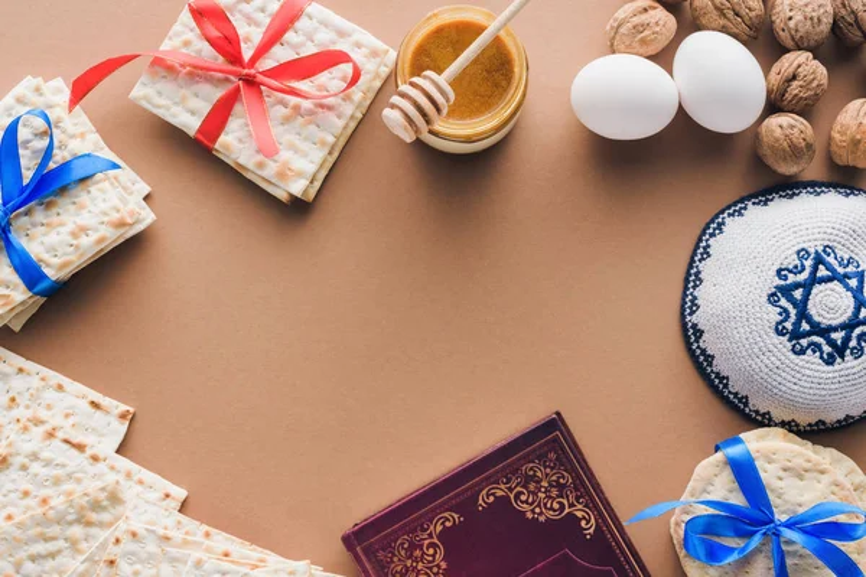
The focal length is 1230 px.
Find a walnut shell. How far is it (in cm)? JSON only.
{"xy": [797, 82], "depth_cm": 66.1}
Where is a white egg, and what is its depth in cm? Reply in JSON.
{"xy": [624, 97], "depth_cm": 63.6}
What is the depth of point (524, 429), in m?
0.664
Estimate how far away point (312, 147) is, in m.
0.673
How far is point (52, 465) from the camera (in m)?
0.664
